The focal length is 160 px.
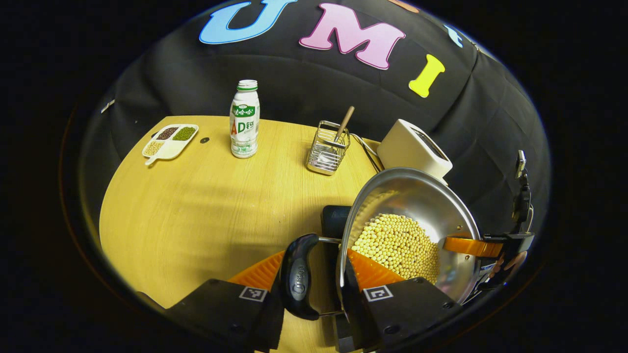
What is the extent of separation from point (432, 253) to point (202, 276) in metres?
0.389

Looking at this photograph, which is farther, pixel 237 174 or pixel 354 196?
pixel 354 196

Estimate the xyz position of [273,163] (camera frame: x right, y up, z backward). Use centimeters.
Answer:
(-9.8, 4.3, -36.2)

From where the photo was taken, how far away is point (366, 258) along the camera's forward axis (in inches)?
4.48

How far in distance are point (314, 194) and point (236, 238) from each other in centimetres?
18.5

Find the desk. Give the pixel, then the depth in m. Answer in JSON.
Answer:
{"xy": [196, 205], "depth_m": 0.233}

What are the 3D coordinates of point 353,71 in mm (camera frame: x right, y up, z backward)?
(146, 453, -435)

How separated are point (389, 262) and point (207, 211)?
1.024 feet

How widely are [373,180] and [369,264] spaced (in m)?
0.102

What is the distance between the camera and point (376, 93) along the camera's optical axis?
0.519m

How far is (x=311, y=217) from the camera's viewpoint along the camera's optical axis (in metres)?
0.290

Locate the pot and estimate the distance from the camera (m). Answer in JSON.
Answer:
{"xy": [417, 215], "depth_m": 0.233}

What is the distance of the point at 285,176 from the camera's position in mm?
345

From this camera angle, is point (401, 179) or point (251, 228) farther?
point (251, 228)

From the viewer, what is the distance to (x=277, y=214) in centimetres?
27.5

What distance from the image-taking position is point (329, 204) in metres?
0.323

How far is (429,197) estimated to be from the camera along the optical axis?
8.59 inches

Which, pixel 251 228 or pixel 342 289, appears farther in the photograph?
pixel 251 228

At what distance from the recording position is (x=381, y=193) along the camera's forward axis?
20.6 cm
